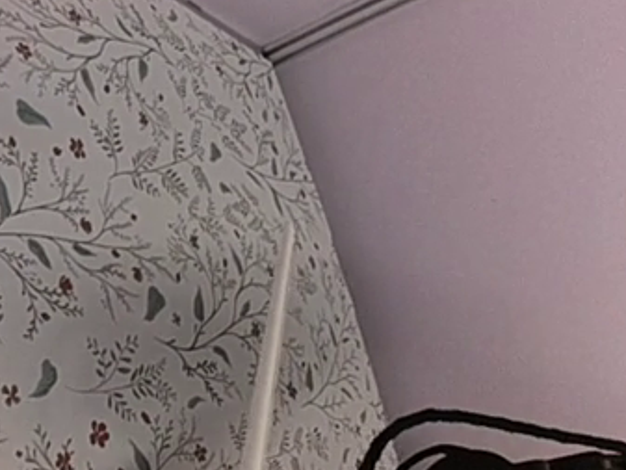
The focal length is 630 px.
point x=188, y=30 distance from lens = 68.2 cm
viewer distance to point x=420, y=357 = 87.8 cm
direct distance point x=188, y=30–point x=548, y=25 = 51.1 cm
3D distance between point x=104, y=257 and point x=502, y=129 = 62.5 cm
closer one (point x=502, y=129, point x=67, y=221) = point x=67, y=221
real distance point x=424, y=378 to point x=420, y=357 = 3.0 cm
camera depth of point x=424, y=378 = 87.5 cm
point x=548, y=25 depth value = 83.9 cm
